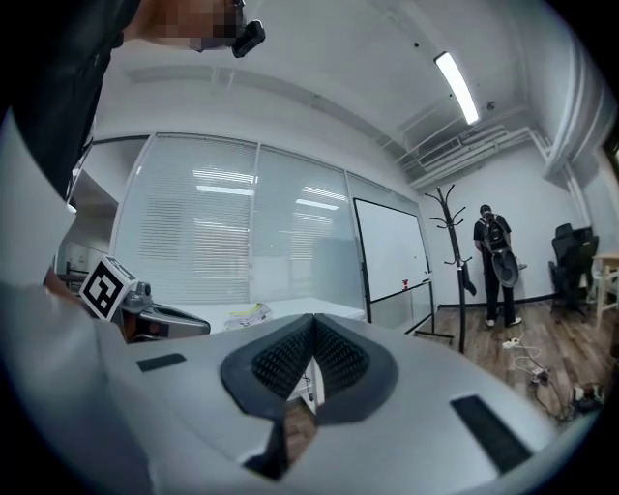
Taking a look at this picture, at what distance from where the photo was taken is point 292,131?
1.504 m

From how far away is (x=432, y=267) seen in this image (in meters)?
2.406

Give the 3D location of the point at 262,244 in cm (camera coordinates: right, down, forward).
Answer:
(-38.9, 0.9, 108.3)

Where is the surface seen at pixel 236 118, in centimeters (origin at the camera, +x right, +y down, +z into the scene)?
(-84.9, -137.6, 120.6)

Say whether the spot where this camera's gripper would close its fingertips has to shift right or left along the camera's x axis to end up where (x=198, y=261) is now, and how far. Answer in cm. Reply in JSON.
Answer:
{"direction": "left", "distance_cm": 78.2}

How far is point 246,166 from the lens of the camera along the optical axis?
1150 millimetres

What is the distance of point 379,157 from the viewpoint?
2.284 metres

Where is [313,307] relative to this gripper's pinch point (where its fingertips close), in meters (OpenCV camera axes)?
(0.010, 0.315, 0.676)

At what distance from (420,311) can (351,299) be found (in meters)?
1.485

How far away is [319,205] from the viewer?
55.82 inches

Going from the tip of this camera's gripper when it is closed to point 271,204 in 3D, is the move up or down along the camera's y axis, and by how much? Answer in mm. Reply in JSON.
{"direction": "up", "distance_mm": 379}

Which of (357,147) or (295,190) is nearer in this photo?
(295,190)

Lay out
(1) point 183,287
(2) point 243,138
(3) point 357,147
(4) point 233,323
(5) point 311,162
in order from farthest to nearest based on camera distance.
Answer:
(3) point 357,147, (5) point 311,162, (2) point 243,138, (1) point 183,287, (4) point 233,323

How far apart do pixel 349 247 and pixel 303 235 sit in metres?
0.519

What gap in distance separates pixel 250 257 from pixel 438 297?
10.830 feet

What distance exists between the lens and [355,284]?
1.401 meters

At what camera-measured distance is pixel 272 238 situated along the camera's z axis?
1129mm

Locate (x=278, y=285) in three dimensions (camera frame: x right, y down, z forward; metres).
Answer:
(-0.268, 0.326, 1.067)

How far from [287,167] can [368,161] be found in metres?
1.412

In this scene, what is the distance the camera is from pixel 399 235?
138.2cm

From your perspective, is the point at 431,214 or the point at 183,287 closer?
the point at 183,287

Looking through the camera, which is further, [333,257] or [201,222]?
[333,257]

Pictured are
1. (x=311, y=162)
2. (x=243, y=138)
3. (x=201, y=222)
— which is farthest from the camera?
(x=311, y=162)

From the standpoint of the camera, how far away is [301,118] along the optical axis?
1.628m

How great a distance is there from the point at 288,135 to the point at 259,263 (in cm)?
146.2

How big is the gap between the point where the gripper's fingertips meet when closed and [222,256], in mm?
1044

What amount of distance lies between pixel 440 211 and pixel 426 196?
1.489 feet
